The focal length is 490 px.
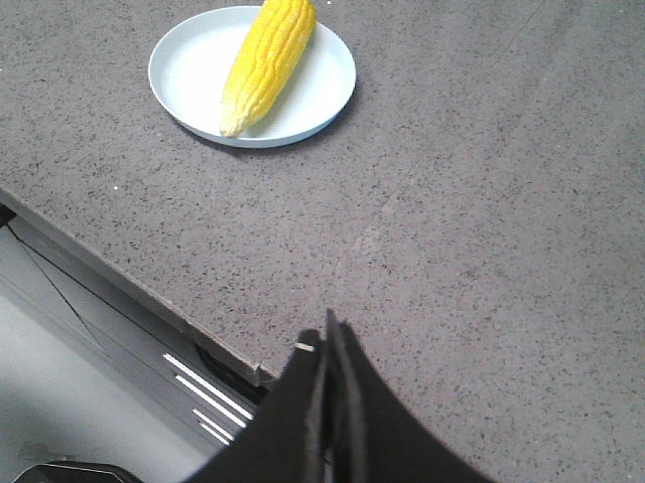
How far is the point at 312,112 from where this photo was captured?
0.446 m

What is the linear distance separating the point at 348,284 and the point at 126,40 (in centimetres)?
33.3

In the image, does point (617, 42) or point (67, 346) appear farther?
point (67, 346)

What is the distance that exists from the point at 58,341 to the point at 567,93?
991 millimetres

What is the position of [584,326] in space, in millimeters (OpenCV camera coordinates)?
(185, 68, 350)

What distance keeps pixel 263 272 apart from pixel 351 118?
0.584 ft

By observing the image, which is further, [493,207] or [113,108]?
[113,108]

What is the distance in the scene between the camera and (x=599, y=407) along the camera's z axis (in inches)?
12.55

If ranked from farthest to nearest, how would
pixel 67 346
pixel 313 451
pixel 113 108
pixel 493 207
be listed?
pixel 67 346, pixel 113 108, pixel 493 207, pixel 313 451

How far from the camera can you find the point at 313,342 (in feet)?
0.342

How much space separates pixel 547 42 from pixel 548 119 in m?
0.126

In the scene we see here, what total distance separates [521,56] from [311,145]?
262 millimetres

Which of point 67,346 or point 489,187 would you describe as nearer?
point 489,187

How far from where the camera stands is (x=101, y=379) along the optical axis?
977 millimetres

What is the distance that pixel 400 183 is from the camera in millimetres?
412

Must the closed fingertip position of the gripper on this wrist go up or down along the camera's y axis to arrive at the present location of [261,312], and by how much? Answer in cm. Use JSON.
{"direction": "down", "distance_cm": 2.4}

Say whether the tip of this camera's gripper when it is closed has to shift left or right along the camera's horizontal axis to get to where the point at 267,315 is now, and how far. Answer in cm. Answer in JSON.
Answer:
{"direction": "left", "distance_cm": 3.8}

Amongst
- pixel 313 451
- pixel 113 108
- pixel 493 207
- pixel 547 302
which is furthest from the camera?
pixel 113 108

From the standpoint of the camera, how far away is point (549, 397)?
0.320 meters

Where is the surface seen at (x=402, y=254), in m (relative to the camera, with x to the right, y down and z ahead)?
(0.063, 0.018, 0.372)

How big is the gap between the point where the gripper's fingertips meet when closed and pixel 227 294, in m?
0.236

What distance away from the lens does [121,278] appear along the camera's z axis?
0.352 meters

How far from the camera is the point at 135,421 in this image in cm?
94.8

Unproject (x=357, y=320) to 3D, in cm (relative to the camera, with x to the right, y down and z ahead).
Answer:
(2.6, 6.2, 33.9)

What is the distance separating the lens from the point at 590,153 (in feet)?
1.470

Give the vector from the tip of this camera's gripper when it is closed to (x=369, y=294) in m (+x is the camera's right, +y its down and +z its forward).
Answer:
(0.032, 0.014, 0.235)

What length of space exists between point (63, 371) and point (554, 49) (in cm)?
99.1
